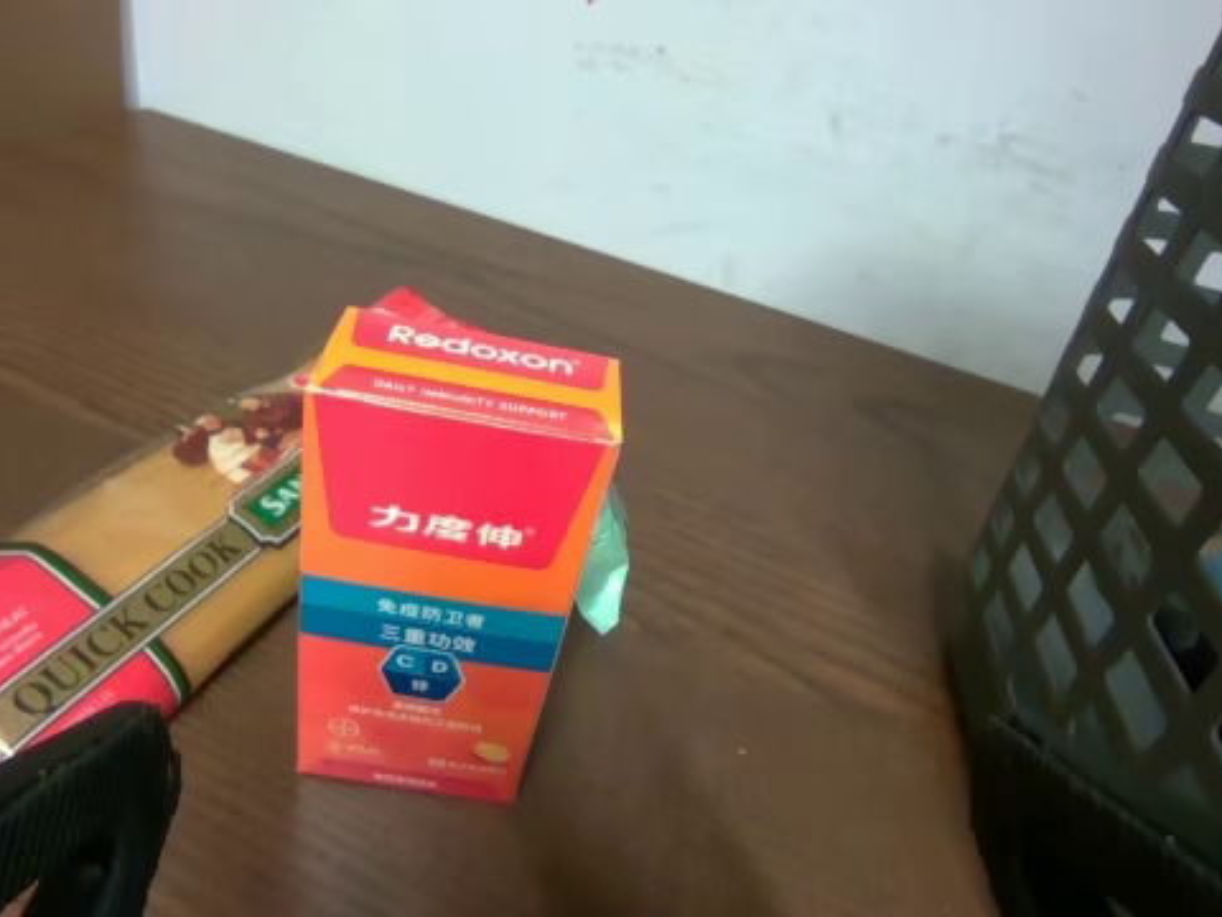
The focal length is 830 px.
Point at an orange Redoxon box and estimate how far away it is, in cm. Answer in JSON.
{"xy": [462, 434], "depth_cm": 17.7}
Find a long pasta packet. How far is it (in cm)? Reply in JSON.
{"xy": [100, 610], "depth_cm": 24.9}
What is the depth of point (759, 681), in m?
0.33
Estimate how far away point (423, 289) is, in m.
0.53
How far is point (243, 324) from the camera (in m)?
0.45
